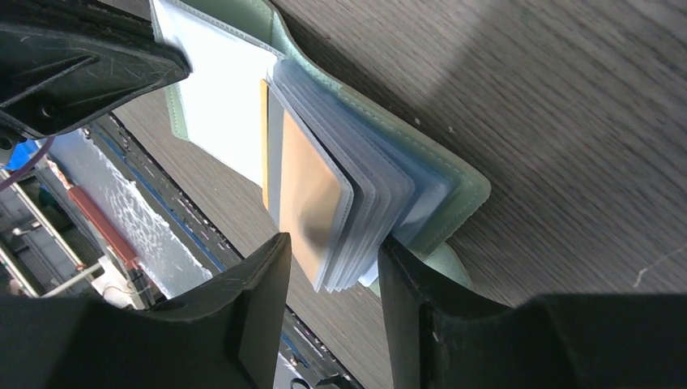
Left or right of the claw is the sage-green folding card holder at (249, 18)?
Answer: Going by the photo, left.
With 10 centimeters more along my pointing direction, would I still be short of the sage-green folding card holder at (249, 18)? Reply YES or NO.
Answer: NO
